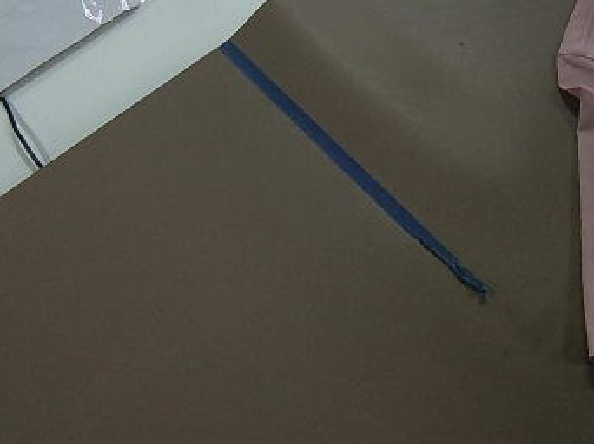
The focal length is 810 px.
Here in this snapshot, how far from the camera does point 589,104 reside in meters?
0.511

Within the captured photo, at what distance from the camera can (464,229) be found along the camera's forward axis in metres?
0.487

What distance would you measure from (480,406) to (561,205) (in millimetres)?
134

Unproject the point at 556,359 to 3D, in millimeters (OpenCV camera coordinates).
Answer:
(144, 77, 449)

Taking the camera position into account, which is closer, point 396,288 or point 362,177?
point 396,288

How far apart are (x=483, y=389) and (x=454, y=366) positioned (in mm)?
20

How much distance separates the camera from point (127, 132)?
542 mm

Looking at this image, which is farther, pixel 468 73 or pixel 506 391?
pixel 468 73

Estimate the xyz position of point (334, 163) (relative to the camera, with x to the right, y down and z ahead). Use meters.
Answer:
(0.024, -0.037, 0.515)

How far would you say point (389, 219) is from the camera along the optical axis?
0.495 metres

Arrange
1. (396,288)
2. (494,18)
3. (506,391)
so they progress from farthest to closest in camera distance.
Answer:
(494,18), (396,288), (506,391)

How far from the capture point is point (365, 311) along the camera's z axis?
473 mm

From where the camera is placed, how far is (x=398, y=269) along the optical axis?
0.481m

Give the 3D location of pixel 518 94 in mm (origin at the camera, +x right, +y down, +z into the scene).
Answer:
(146, -84, 523)

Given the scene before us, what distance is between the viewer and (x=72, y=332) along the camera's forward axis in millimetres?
489

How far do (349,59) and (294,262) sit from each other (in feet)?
0.501

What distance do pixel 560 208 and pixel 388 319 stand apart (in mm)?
127

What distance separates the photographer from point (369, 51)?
0.550 m

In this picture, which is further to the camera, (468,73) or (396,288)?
(468,73)

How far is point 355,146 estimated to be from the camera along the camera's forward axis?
519 millimetres

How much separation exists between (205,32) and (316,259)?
0.987 feet

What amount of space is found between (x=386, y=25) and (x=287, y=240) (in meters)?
0.175

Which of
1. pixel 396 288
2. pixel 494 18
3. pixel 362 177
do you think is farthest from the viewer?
pixel 494 18
